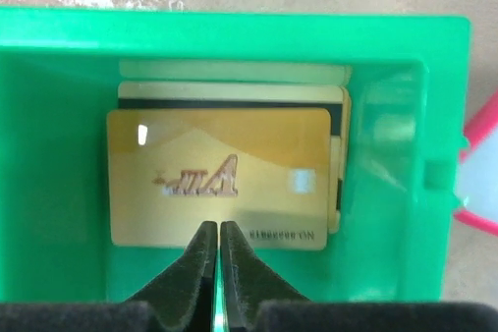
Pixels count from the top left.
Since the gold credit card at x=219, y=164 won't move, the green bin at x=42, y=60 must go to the right in the image to meet it.
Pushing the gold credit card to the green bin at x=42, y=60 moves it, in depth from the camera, closer
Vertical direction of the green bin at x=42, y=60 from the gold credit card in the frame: up
